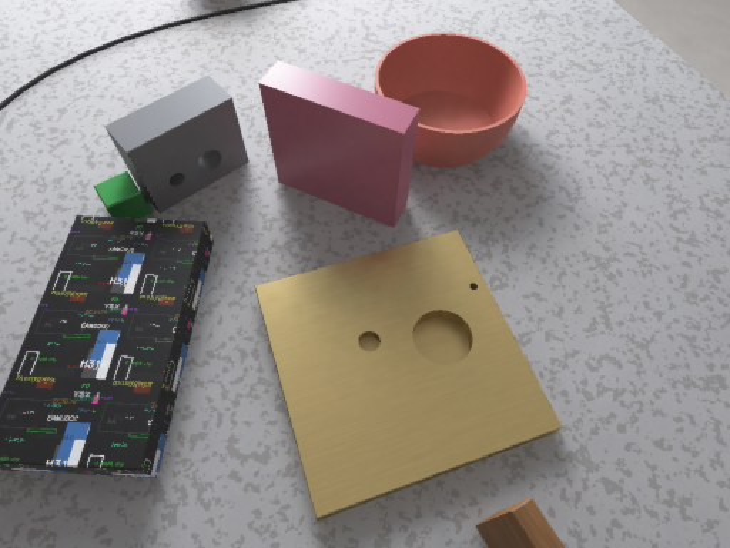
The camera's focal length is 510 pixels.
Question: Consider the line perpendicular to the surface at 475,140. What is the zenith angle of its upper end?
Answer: Around 87°.

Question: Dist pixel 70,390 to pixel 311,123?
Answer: Around 21.1 cm.

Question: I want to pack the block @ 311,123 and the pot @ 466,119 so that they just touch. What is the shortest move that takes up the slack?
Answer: Around 3.1 cm.

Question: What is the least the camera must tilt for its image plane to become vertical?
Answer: Around 59°.

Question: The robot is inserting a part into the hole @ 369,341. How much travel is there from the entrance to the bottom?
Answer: Around 0.8 cm.

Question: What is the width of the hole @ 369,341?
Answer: Around 1.4 cm.

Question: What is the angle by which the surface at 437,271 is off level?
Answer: Around 0°.

